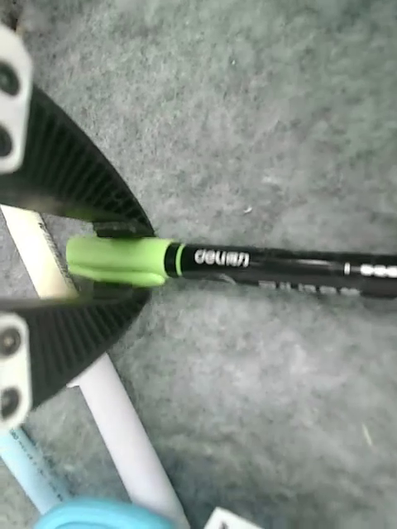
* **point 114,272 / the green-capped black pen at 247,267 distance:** 4.4 cm.
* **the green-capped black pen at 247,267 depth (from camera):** 9.2 cm.
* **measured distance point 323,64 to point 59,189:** 7.4 cm.
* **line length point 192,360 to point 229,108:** 7.5 cm.
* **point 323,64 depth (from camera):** 9.6 cm.
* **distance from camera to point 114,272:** 11.4 cm.
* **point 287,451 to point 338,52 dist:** 10.3 cm.
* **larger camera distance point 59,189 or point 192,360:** Point 192,360.
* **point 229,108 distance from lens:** 10.8 cm.
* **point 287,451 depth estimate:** 9.9 cm.
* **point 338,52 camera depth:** 9.5 cm.
